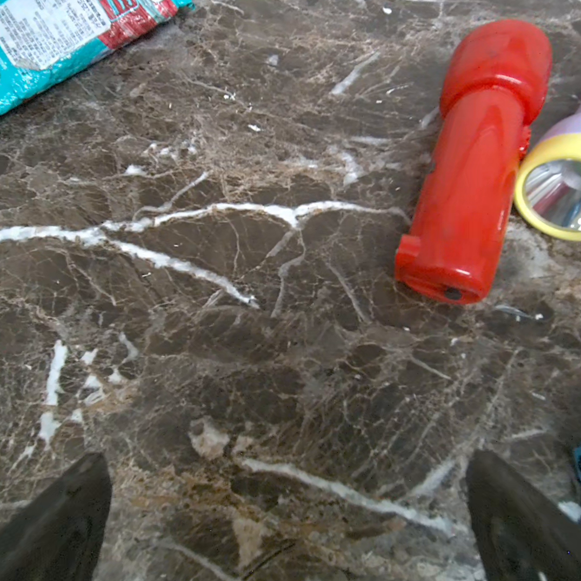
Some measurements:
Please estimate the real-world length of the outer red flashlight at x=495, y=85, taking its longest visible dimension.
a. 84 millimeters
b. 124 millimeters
b.
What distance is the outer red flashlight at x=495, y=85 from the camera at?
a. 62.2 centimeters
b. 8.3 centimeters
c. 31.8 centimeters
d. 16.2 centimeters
d.
